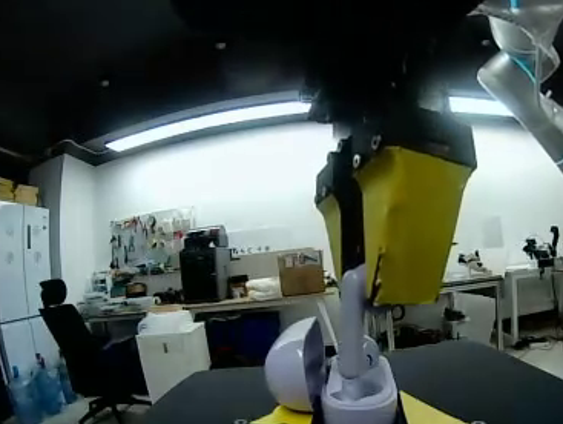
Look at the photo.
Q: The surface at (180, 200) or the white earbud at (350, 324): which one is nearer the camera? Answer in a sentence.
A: Of the surface at (180, 200) and the white earbud at (350, 324), the lower depth value goes to the white earbud at (350, 324).
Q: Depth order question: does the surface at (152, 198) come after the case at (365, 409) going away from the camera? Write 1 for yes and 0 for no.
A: 1
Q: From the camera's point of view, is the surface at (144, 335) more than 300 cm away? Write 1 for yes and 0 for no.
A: 0
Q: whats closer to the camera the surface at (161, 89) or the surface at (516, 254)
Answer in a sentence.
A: Comparing the surface at (161, 89) with the surface at (516, 254), the nearer to the camera is the surface at (516, 254).
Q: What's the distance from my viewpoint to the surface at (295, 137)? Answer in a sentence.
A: The surface at (295, 137) is at a depth of 341 cm.
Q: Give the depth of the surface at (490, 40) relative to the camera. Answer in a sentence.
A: As far as I can tell, the surface at (490, 40) is 259 cm from the camera.
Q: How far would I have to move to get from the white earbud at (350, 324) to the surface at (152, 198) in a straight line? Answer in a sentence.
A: In the real scene, the white earbud at (350, 324) and the surface at (152, 198) are separated by 376 cm, point to point.
